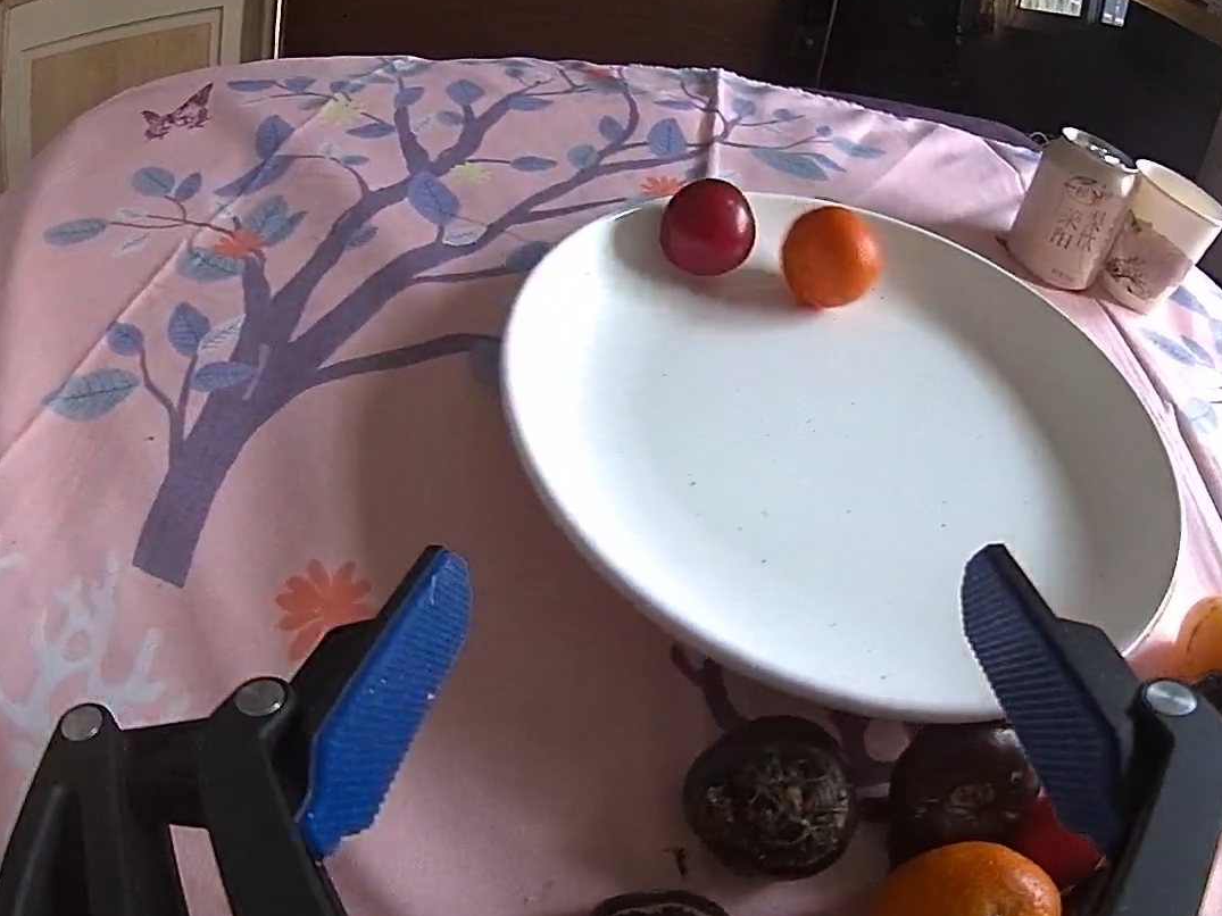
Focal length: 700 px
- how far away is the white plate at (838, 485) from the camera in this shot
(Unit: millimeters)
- The white plate at (838, 485) sits about 237 millimeters away.
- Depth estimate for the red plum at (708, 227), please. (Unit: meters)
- Approximately 0.28 meters.
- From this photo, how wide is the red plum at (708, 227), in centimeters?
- About 4 centimeters, judging by the image.
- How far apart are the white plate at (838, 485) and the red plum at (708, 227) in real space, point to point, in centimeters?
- Best guess: 12 centimeters.
